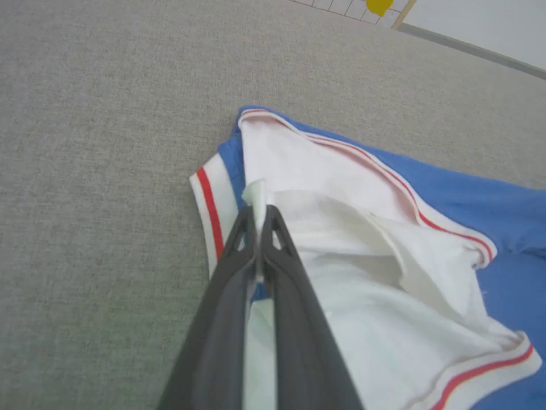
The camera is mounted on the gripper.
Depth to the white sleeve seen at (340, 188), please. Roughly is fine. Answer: roughly 6 inches
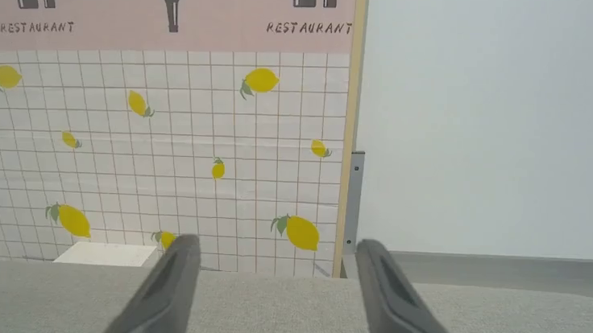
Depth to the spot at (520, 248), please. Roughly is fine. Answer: roughly 41 inches
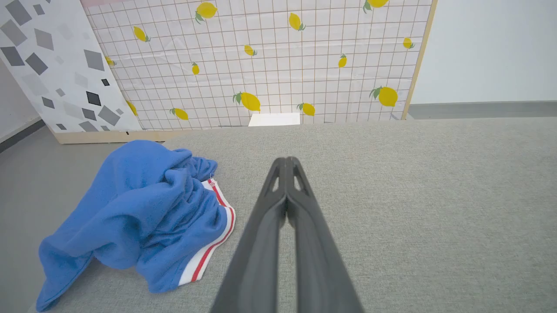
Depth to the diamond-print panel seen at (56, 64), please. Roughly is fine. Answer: roughly 33 inches
